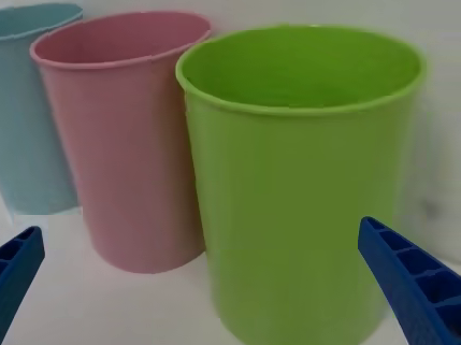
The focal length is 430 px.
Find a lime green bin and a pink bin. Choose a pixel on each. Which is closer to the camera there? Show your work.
Lime green bin: pixel (288, 151), depth ~ 23.4 cm
Pink bin: pixel (117, 105), depth ~ 32.8 cm
Comparison: 23.4 < 32.8
Closer to the camera: lime green bin
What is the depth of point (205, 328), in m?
0.357
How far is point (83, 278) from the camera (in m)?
0.416
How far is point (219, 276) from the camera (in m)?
0.334
